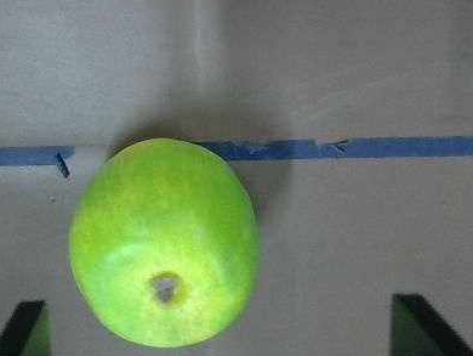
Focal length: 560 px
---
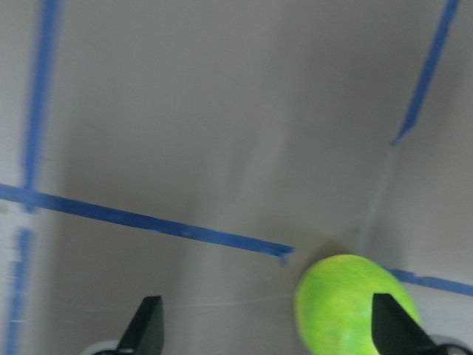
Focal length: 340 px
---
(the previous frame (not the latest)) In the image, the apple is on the left.
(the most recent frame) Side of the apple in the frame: right.
